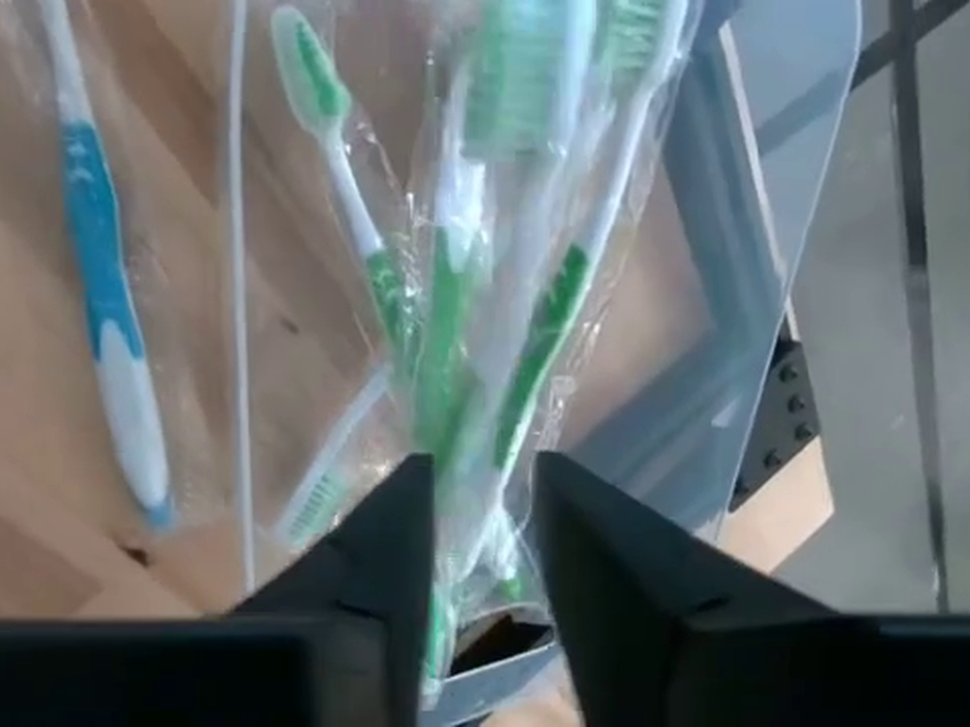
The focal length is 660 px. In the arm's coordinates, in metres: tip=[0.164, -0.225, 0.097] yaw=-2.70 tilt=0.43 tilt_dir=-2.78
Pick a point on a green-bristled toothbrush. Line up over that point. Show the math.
Green-bristled toothbrush: pixel (318, 91)
Spot straight below the gripper: (320, 302)
Error right in the picture: about -0.002 m
Error up in the picture: about 0.059 m
Picture right, in the arm's axes = (cos(yaw), sin(yaw)) = (cos(-2.70), sin(-2.70)) = (-0.904, -0.427)
Picture up, in the arm's axes = (-sin(yaw), cos(yaw)) = (0.427, -0.904)
Move = error right * picture right + error up * picture up = -0.002 * (-0.904, -0.427) + 0.059 * (0.427, -0.904) = (0.027, -0.052) m
Goal = tip + move = (0.164, -0.225) + (0.027, -0.052) = (0.191, -0.277) m
Length of the move = sqrt(0.027^2 + (-0.052)^2) = 0.059 m
Lined up to begin with (within 0.02 m)? 0.059 >= 0.02, so no
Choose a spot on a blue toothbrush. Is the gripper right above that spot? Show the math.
Blue toothbrush: pixel (124, 372)
Spot straight below the gripper: (320, 302)
Error right in the picture: about -0.057 m
Error up in the picture: about -0.010 m
Picture right, in the arm's axes = (cos(yaw), sin(yaw)) = (cos(-2.70), sin(-2.70)) = (-0.904, -0.427)
Picture up, in the arm's axes = (-sin(yaw), cos(yaw)) = (0.427, -0.904)
Move = error right * picture right + error up * picture up = -0.057 * (-0.904, -0.427) + (-0.010) * (0.427, -0.904) = (0.047, 0.033) m
Goal = tip + move = (0.164, -0.225) + (0.047, 0.033) = (0.211, -0.192) m
Length of the move = sqrt(0.047^2 + 0.033^2) = 0.057 m
Lined up (within 0.02 m)? 0.057 >= 0.02, so no
